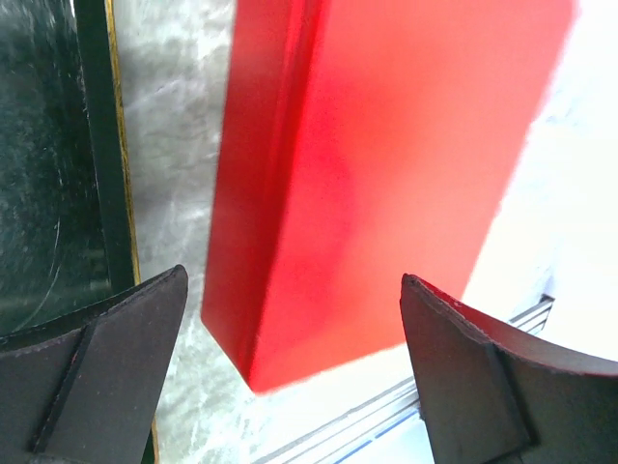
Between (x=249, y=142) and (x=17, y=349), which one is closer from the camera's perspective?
(x=17, y=349)

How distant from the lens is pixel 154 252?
20.8 cm

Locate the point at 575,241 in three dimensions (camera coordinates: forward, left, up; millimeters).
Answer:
(669, -480, -12)

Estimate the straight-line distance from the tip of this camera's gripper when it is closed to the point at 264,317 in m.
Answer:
0.042

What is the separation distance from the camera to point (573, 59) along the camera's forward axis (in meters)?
0.417

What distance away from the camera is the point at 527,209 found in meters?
0.489

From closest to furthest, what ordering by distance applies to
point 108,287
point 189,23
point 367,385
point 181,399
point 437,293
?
point 437,293 < point 189,23 < point 108,287 < point 181,399 < point 367,385

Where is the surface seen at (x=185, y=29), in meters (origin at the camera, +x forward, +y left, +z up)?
(0.177, 0.057, 0.097)

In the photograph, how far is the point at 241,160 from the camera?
0.185m

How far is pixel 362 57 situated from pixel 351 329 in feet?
0.484

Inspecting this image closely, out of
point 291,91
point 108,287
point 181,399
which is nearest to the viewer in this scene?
point 291,91

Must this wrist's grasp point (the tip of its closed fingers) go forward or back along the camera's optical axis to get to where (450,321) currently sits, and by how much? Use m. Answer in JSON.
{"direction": "back", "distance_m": 0.052}

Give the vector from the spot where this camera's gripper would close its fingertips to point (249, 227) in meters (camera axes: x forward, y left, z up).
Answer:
(0.034, 0.022, 0.021)

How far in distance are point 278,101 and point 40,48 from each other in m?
0.095

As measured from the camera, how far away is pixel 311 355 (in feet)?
0.697

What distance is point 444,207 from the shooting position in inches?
9.27

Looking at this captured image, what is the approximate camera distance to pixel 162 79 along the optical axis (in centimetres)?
17.9

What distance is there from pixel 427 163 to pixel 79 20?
0.569 ft

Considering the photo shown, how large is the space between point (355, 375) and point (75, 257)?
0.952 ft

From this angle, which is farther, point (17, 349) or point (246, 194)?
point (246, 194)

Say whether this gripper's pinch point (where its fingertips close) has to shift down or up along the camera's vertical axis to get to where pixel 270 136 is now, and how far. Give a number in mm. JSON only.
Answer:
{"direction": "up", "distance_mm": 60}

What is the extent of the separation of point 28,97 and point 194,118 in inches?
2.74

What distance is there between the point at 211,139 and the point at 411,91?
0.105m

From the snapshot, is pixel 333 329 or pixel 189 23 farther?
pixel 333 329

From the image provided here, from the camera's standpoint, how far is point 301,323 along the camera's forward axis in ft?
0.647

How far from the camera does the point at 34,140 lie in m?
0.157

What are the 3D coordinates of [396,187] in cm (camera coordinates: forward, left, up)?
(19.9, -4.7, 2.5)
